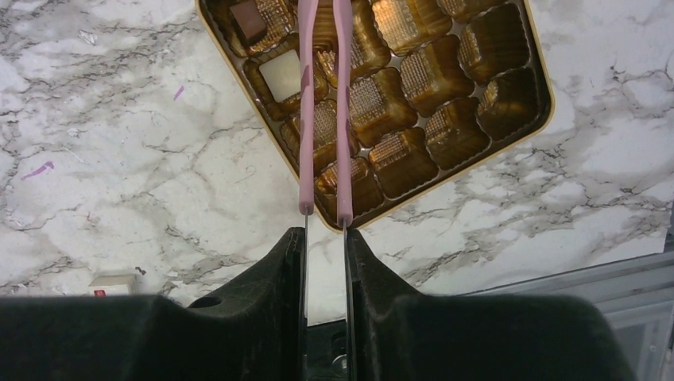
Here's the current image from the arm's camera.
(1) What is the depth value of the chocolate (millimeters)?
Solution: 208 mm
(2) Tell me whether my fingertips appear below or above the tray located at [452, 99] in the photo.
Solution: below
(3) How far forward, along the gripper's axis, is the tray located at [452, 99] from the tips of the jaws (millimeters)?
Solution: 121 mm
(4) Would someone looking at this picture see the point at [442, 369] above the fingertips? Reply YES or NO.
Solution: NO
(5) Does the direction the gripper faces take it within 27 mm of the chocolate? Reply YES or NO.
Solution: NO
